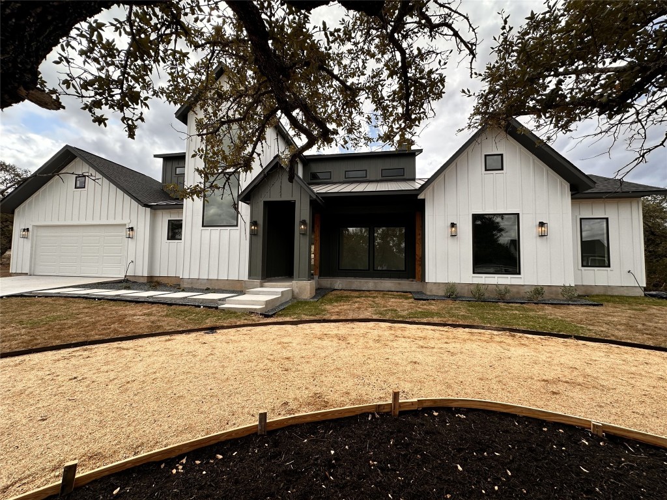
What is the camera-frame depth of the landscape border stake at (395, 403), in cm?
199.2
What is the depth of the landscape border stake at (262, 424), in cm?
177.4
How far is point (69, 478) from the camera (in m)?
1.296
